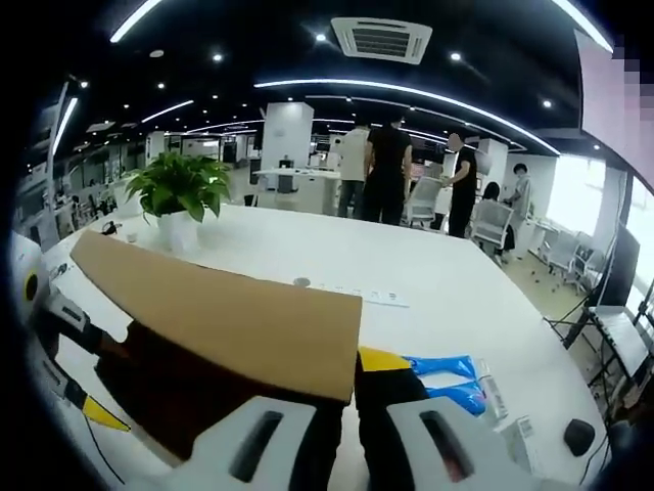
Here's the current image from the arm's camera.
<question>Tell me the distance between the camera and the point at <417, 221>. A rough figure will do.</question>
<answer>2.4m.</answer>
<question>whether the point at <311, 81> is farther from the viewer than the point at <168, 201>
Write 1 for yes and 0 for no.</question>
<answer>1</answer>
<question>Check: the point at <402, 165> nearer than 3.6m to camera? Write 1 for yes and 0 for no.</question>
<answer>1</answer>
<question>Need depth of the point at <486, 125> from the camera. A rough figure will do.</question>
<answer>3.8m.</answer>
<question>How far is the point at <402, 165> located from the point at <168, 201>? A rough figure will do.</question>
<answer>1.8m.</answer>
